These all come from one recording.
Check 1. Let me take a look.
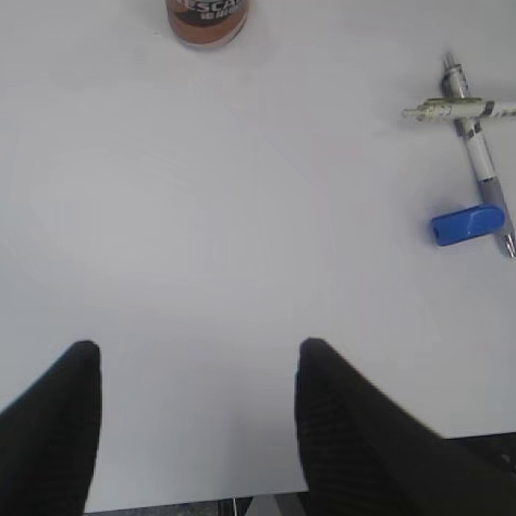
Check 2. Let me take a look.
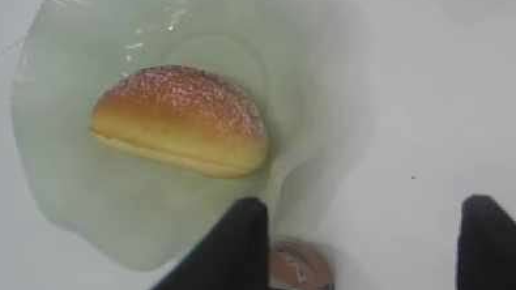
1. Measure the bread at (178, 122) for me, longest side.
~4.1 inches
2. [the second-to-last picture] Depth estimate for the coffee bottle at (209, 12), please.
~13.2 inches
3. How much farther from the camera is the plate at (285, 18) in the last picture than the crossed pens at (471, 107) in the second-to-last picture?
2.3 inches
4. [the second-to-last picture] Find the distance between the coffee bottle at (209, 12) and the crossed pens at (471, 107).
~7.3 inches
